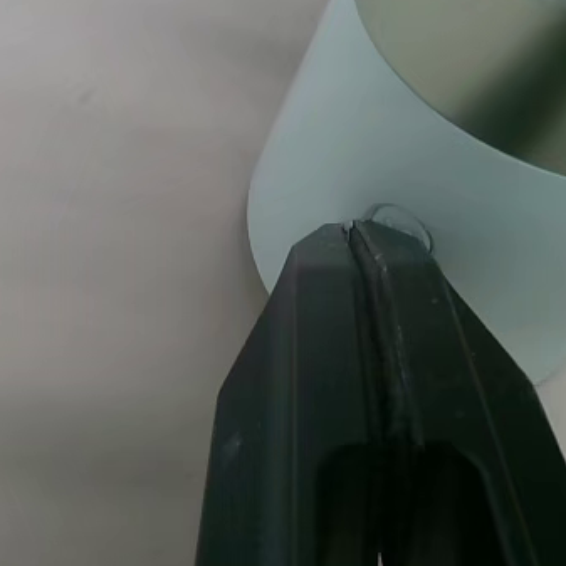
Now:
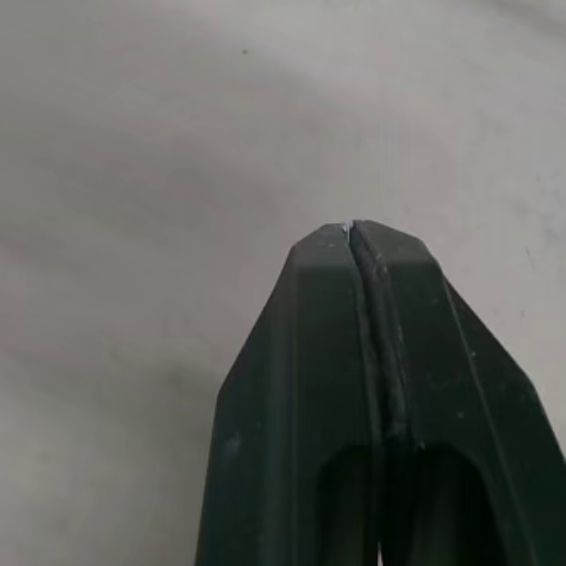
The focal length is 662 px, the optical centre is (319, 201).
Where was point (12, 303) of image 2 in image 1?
out of view
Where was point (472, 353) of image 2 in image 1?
on the gripper
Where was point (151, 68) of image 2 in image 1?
[178, 392]
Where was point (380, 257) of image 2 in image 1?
on the gripper
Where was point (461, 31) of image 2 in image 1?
hidden
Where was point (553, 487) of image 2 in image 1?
on the gripper
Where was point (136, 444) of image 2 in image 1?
out of view
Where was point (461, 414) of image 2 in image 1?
on the gripper
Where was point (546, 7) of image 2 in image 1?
out of view
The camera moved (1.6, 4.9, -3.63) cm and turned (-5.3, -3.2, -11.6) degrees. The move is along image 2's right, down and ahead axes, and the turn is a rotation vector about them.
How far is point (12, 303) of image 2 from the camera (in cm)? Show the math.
Match in image 1: out of view, so can't triangulate
Depth by eye ≈ 12.2 cm
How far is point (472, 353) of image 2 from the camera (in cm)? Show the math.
Match in image 1: it moves with the camera, so can't triangulate
Depth by eye ≈ 6.7 cm
